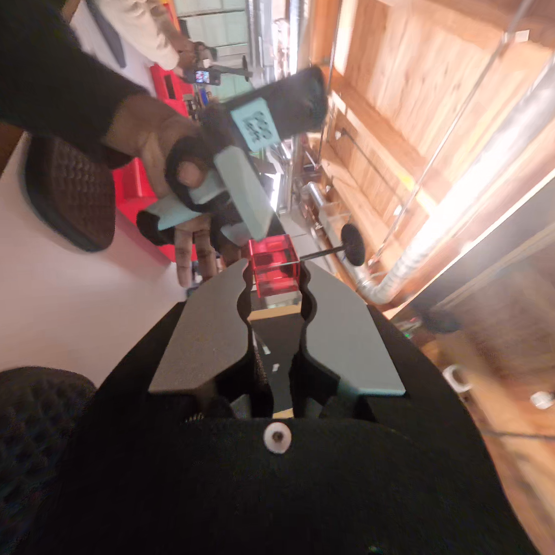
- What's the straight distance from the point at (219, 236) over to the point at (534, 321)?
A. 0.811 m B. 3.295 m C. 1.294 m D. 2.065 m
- B. 3.295 m
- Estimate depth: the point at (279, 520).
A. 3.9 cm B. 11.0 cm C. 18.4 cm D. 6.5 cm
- A. 3.9 cm
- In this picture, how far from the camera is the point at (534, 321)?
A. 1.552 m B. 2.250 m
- B. 2.250 m
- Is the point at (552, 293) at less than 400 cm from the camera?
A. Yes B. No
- A. Yes
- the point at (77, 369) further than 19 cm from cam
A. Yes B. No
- A. Yes
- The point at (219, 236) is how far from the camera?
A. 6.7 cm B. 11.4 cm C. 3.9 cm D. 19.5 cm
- D. 19.5 cm
